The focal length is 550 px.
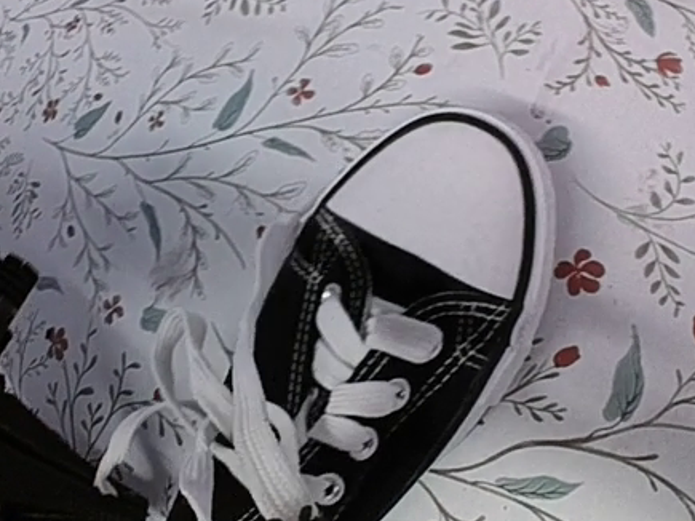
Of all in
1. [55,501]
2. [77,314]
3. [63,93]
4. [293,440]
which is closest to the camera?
[293,440]

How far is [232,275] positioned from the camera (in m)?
0.232

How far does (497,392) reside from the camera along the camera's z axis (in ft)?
0.528

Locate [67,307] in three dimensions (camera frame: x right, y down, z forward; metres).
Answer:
(-0.150, 0.026, 0.267)

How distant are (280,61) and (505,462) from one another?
20.3 centimetres

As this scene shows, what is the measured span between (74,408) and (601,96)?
28.3 cm

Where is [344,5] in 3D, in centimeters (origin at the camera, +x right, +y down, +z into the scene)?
(0.0, -12.4, 24.7)

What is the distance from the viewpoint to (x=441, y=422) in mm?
154

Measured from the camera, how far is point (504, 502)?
170 mm

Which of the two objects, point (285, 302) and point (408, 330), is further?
point (285, 302)

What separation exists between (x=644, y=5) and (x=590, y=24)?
27mm

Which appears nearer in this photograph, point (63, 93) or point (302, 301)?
point (302, 301)

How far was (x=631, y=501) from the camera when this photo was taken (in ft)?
0.506

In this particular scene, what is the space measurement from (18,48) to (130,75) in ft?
0.557

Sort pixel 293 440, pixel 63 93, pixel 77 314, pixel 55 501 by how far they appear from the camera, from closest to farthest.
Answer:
pixel 293 440
pixel 55 501
pixel 77 314
pixel 63 93

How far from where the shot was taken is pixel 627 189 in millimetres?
180

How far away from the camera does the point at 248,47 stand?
10.33 inches

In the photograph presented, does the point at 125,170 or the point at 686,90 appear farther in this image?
the point at 125,170

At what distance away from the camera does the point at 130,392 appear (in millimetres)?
238

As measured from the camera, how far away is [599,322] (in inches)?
6.84

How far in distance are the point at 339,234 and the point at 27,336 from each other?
0.214 m

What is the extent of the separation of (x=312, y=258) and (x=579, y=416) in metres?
0.106

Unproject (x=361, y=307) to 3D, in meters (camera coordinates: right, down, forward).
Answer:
(0.004, 0.014, 0.161)
